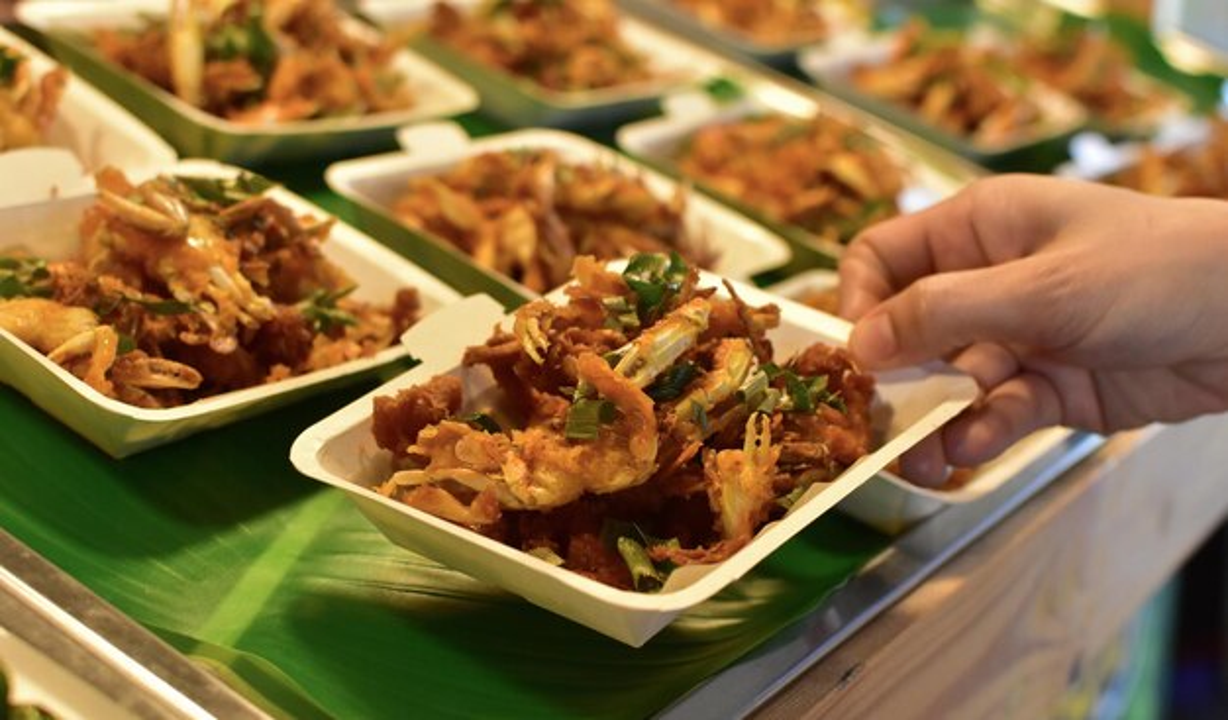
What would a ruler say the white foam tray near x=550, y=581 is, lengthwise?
about 0.174 m
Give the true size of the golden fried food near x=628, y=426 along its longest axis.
about 0.129 m
